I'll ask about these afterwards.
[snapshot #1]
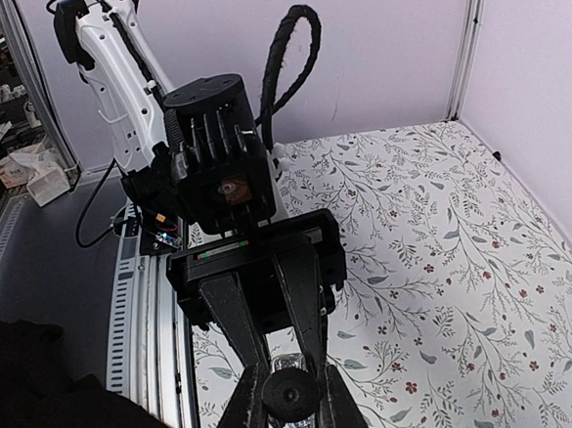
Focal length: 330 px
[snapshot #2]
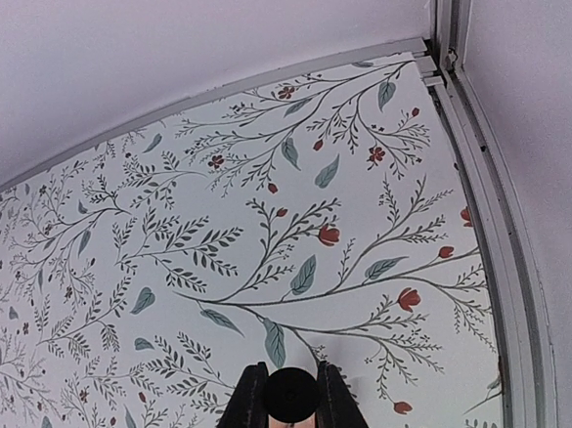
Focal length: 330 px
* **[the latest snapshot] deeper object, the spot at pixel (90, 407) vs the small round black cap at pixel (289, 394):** the spot at pixel (90, 407)
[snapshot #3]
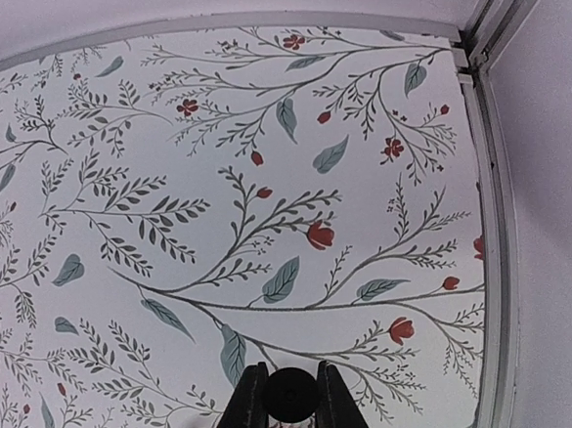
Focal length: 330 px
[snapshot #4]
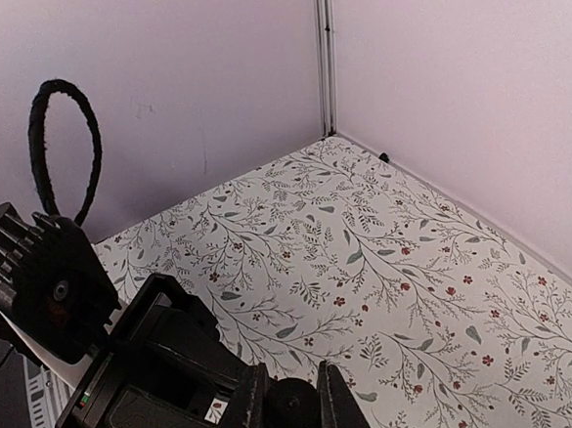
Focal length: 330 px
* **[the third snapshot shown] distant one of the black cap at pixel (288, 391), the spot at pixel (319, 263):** the spot at pixel (319, 263)
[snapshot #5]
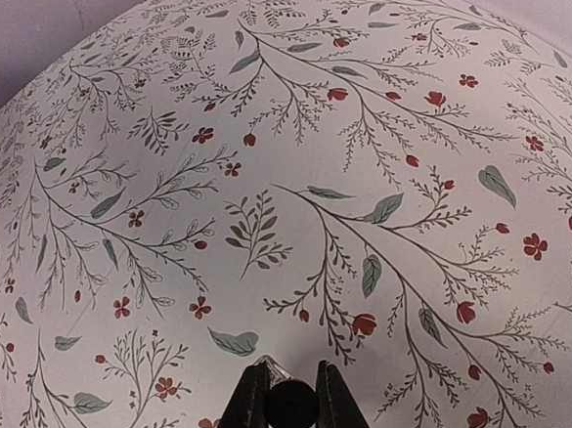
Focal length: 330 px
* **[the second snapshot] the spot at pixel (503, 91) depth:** 23 centimetres
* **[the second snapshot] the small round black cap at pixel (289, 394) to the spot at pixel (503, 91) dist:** 28 centimetres
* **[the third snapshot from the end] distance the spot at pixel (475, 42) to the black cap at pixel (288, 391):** 31 centimetres
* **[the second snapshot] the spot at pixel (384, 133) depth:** 26 centimetres
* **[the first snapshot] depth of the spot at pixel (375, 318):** 45 centimetres
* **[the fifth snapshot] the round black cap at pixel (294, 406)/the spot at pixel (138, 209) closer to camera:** the round black cap at pixel (294, 406)
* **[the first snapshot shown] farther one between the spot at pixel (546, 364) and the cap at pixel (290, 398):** the spot at pixel (546, 364)
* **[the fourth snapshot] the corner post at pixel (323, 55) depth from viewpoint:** 76 centimetres
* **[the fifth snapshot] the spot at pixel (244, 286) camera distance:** 18 centimetres
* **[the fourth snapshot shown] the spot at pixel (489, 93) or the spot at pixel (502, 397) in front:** the spot at pixel (502, 397)
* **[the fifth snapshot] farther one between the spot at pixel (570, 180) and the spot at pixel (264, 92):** the spot at pixel (264, 92)
